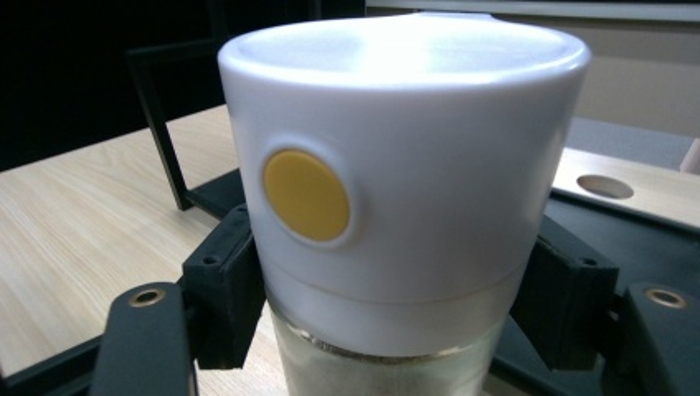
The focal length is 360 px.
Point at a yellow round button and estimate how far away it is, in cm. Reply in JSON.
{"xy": [307, 197], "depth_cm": 5.1}
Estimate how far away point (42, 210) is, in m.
0.30
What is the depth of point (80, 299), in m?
0.22
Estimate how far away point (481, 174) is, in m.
0.05
